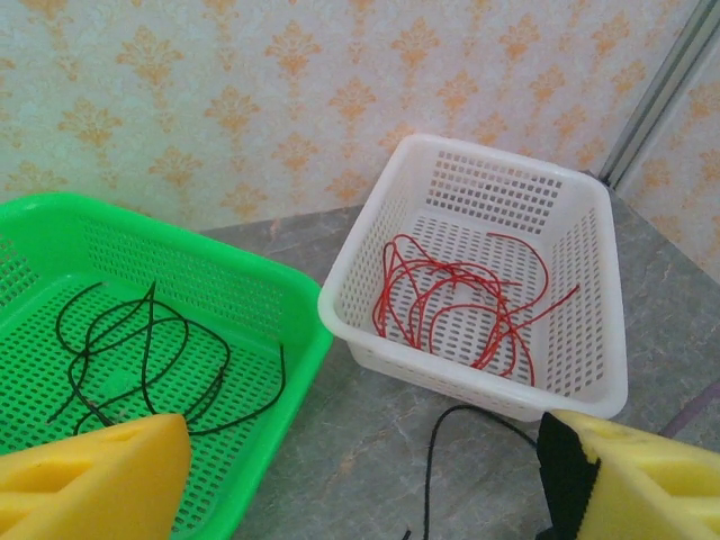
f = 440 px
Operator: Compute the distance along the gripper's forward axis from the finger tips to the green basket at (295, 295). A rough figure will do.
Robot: 0.29 m forward.
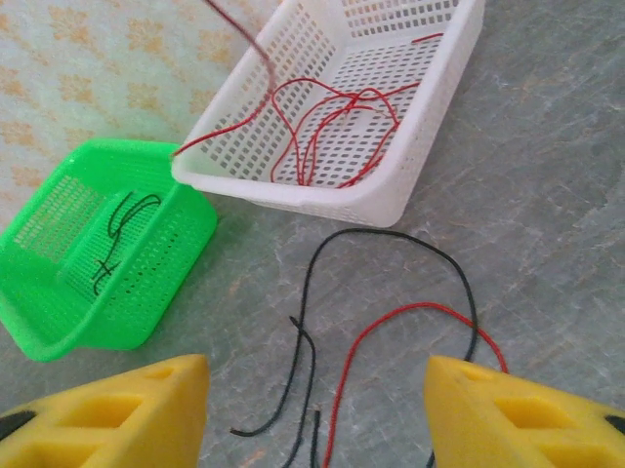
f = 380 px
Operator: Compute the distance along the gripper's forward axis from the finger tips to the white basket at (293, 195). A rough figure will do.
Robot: 0.20 m forward.
